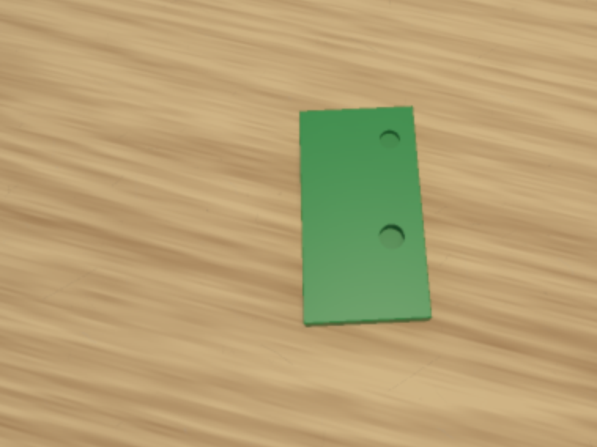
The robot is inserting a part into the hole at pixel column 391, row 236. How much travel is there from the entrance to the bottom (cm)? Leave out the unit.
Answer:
0.9
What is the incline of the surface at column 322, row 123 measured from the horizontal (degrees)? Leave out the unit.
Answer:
0
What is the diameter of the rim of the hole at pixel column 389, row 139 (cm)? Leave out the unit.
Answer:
1.0
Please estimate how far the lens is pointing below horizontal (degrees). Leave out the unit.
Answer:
74
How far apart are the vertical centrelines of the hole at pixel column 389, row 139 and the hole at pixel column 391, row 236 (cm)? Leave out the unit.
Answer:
4.8
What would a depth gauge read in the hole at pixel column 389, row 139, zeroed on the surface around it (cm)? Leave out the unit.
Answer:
0.4
